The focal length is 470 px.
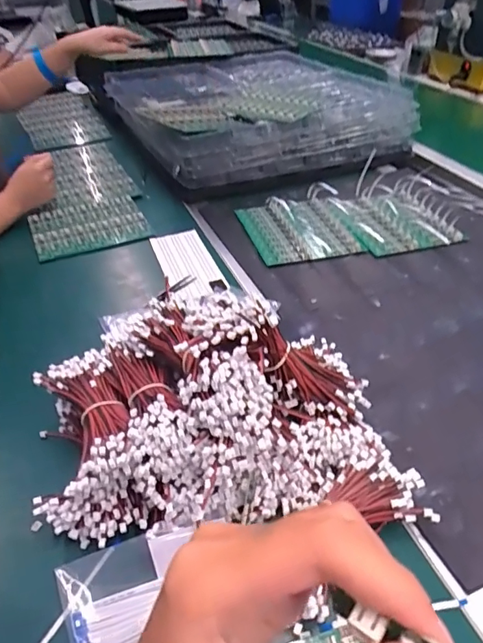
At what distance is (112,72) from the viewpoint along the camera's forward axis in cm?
122.9

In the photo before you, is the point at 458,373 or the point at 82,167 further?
the point at 82,167

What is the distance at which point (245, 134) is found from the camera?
85.9cm

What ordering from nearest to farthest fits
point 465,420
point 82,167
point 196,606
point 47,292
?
1. point 196,606
2. point 465,420
3. point 47,292
4. point 82,167

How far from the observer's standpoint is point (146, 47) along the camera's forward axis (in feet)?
3.851

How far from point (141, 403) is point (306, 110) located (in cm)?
70.2

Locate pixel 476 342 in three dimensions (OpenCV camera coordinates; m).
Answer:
(0.297, 0.027, 0.600)

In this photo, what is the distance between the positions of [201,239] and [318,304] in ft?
0.823

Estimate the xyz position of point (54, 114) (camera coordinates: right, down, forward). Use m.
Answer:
(-0.513, -0.570, 1.303)

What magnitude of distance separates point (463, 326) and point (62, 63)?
0.977 metres

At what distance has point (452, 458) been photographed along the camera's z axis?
0.476 m

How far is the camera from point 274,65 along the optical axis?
1246 mm

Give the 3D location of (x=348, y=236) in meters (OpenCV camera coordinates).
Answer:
(0.175, -0.139, 0.778)

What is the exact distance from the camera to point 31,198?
877 mm

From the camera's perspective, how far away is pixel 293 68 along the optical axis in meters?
1.247

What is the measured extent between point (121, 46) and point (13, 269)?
600mm

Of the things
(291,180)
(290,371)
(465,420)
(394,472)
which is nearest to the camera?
(394,472)

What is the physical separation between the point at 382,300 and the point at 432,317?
6.9cm

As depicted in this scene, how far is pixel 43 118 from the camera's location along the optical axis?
1.268 m

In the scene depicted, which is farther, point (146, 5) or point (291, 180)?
point (146, 5)

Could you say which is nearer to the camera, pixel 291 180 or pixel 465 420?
pixel 465 420

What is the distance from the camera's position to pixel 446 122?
4.323ft

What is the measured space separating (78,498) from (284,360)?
21.8 cm
